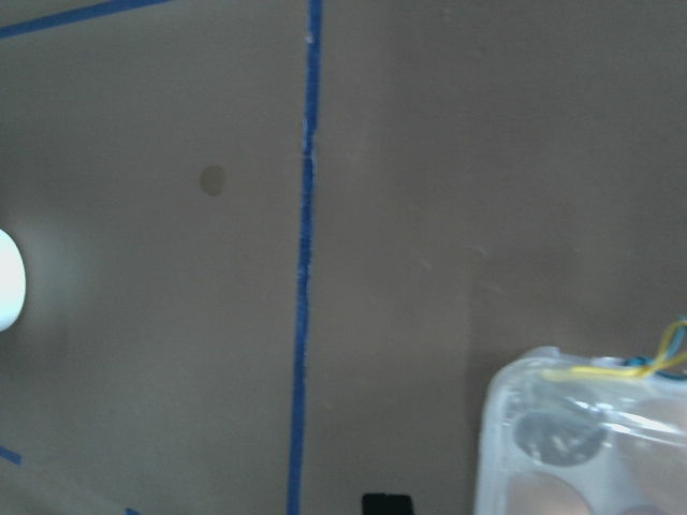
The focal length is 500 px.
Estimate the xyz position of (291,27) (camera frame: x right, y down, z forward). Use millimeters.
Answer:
(-33, -141, 305)

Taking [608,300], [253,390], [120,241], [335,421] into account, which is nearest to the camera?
[608,300]

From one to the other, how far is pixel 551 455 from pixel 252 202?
0.224 m

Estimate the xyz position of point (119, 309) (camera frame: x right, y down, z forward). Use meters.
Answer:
(-0.178, 0.042, 0.392)

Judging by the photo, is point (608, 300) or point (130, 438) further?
point (130, 438)

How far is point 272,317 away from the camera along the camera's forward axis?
32.3 cm

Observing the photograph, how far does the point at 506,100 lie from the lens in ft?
0.817

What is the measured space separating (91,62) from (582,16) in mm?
354

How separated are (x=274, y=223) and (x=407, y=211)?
9.1cm

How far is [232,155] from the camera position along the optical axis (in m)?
0.332

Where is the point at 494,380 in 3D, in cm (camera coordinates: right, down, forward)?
(7.7, 6.4, 25.6)

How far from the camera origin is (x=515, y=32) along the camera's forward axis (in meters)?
0.245

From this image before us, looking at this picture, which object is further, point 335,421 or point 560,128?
point 335,421

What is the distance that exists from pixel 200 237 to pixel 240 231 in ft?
0.121

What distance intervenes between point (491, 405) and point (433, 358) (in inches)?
1.49

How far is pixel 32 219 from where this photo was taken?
44.1 cm

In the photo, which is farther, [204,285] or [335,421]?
[204,285]

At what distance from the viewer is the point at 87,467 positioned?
1.382 ft

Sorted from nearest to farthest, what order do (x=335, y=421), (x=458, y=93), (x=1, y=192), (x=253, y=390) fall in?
(x=458, y=93)
(x=335, y=421)
(x=253, y=390)
(x=1, y=192)

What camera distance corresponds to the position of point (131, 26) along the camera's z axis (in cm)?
37.0

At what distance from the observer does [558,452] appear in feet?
0.781

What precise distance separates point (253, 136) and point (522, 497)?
0.847 feet

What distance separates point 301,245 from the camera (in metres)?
0.310
